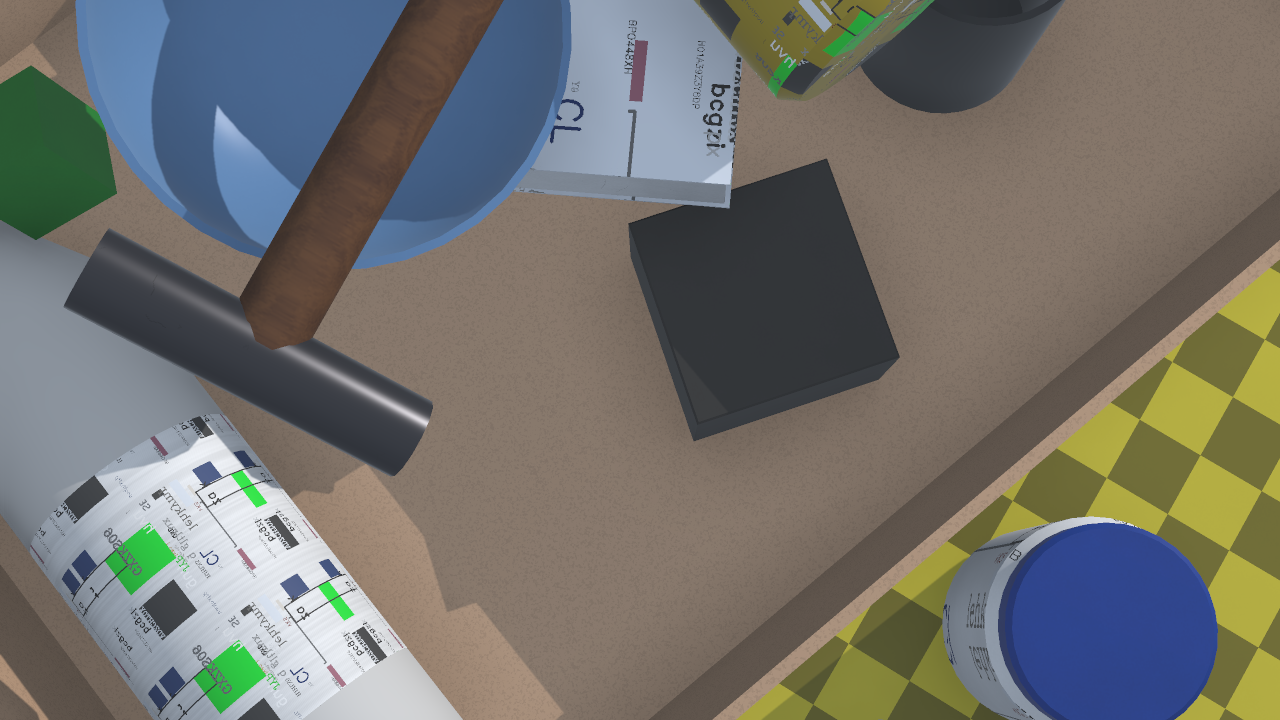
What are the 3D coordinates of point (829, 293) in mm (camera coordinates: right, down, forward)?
(72, -25, 587)

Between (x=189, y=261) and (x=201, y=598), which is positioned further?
(x=189, y=261)

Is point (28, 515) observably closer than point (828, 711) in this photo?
Yes

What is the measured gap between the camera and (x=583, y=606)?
24.71 inches

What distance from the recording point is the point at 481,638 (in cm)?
62.6

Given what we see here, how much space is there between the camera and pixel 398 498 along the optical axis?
0.635 m

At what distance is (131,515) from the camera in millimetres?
547

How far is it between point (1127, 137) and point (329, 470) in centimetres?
36.6

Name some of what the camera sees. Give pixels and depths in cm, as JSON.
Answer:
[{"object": "cube", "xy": [49, 155], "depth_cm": 55.8}, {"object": "hammer", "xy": [305, 261], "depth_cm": 46.0}]

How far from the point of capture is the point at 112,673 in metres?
0.625

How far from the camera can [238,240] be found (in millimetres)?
498

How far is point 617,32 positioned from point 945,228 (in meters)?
0.172

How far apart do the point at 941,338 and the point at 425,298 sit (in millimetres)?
218

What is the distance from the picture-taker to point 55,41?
2.195ft

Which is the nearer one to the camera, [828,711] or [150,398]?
[150,398]

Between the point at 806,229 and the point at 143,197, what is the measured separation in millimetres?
285

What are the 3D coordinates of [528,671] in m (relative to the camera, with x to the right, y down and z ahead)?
(-0.045, 0.126, 0.624)

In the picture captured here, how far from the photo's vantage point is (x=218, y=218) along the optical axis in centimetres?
51.2
